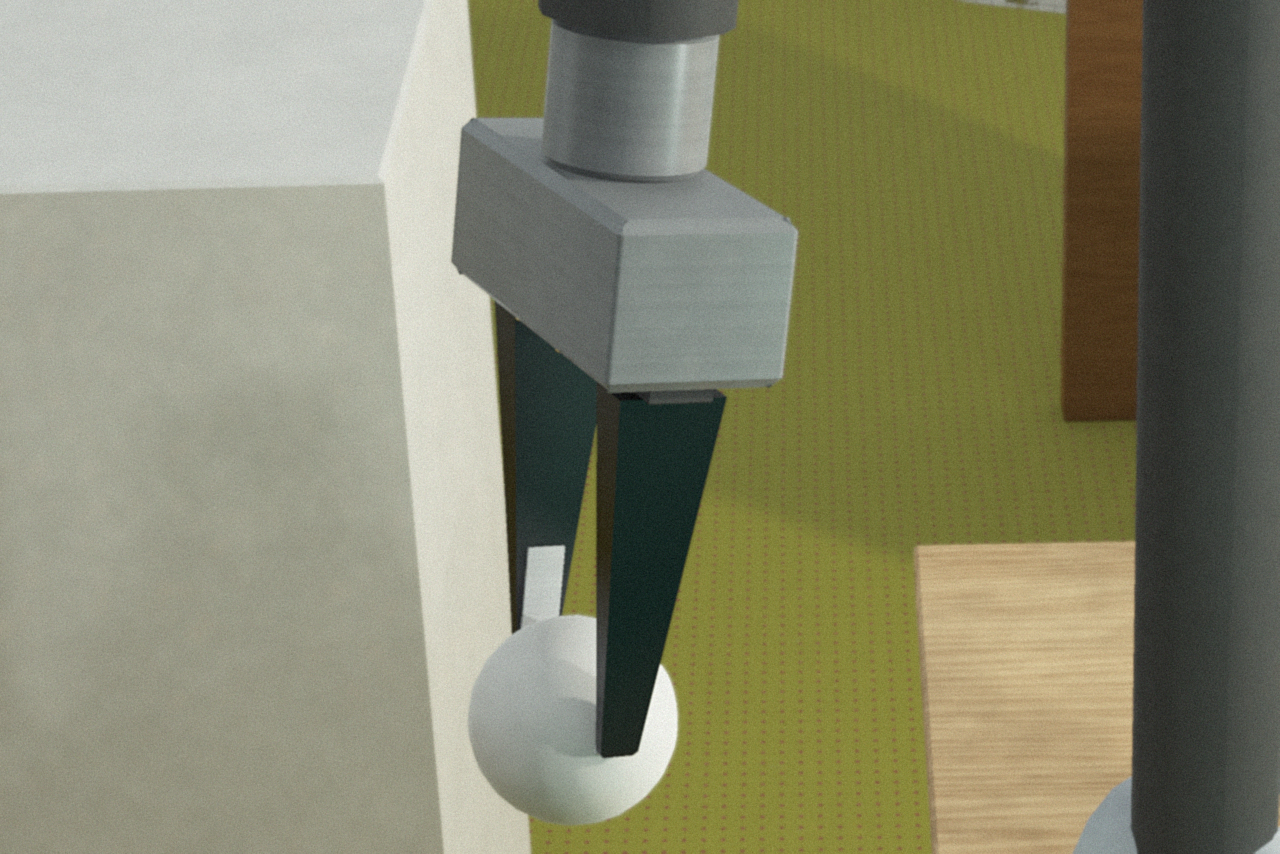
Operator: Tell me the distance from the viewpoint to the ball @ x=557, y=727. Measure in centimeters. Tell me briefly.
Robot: The ball @ x=557, y=727 is at a depth of 103 cm.
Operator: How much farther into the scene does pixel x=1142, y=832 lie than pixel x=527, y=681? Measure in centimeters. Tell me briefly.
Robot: The range offset of pixel x=1142, y=832 beyond pixel x=527, y=681 is 32 cm.
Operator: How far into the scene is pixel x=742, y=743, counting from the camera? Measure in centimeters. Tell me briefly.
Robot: From where the picture was taken, pixel x=742, y=743 is about 304 cm away.
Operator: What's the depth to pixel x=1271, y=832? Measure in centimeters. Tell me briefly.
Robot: From where the picture was taken, pixel x=1271, y=832 is about 135 cm away.
